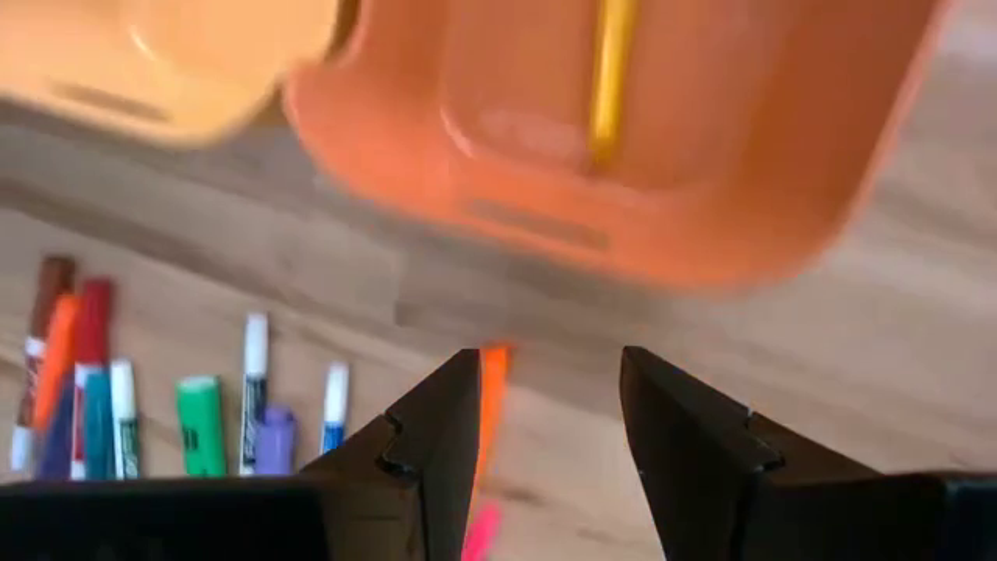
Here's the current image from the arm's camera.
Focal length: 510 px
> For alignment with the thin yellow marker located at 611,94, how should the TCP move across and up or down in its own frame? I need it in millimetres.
28mm to the right / 55mm up
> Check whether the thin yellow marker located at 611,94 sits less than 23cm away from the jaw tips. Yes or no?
Yes
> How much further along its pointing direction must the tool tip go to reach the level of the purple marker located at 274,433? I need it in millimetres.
105mm
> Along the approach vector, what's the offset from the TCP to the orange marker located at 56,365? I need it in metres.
0.134m
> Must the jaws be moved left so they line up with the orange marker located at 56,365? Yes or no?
Yes
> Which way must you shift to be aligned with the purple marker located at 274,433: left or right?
Left
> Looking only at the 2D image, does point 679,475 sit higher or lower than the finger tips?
Lower
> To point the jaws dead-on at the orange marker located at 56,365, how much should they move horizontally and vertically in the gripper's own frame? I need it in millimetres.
244mm to the left / 77mm down
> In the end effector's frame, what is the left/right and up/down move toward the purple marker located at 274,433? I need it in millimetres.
120mm to the left / 97mm down
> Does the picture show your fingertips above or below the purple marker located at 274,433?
Above
